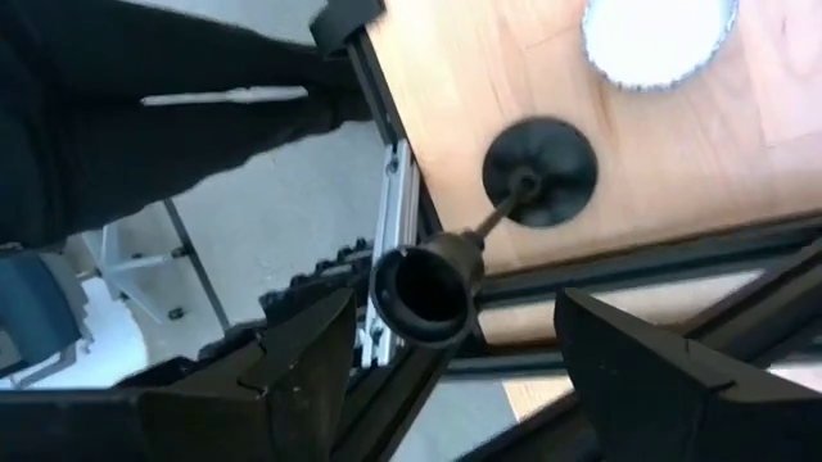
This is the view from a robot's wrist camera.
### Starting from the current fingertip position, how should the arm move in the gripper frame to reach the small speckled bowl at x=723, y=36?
Right: 11.8 cm; up: 7.2 cm; forward: 9.2 cm.

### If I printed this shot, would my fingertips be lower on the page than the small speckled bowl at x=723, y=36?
Yes.

